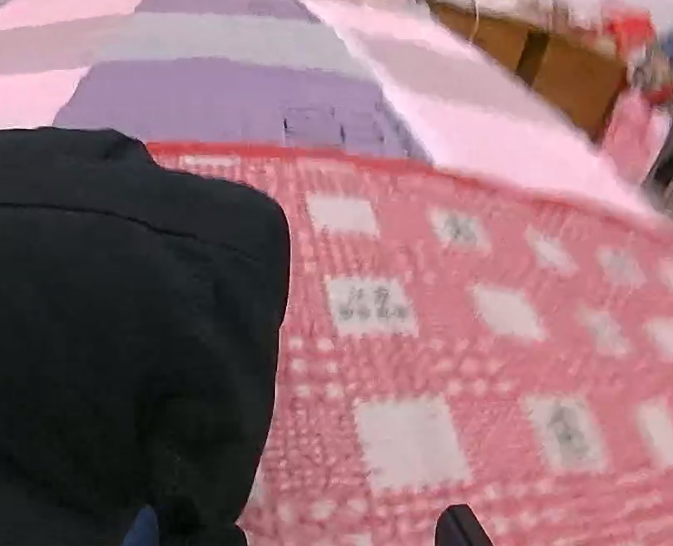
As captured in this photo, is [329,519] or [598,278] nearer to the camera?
[329,519]

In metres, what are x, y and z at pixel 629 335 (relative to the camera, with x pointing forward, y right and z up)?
(0.285, 0.187, -0.031)

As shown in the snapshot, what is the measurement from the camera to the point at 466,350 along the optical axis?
0.23 meters

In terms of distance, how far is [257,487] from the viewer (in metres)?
0.16

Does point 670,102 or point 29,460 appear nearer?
point 29,460

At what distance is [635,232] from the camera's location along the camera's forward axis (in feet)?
1.40

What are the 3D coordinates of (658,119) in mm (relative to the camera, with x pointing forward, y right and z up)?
(1700, 1280, 691)

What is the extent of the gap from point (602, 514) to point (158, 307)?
0.629 feet

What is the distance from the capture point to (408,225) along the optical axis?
0.31 metres

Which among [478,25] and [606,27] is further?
[606,27]

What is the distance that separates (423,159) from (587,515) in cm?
29.7

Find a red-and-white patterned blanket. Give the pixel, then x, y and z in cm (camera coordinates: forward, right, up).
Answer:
(569, 399), at (22.6, 11.5, -5.7)

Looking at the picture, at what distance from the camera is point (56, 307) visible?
12.8cm

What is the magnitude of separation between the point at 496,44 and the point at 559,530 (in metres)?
1.71

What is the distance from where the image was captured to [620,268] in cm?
35.3

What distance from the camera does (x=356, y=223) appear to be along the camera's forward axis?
0.30 meters

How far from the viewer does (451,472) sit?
180mm

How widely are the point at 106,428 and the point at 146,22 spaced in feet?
2.33
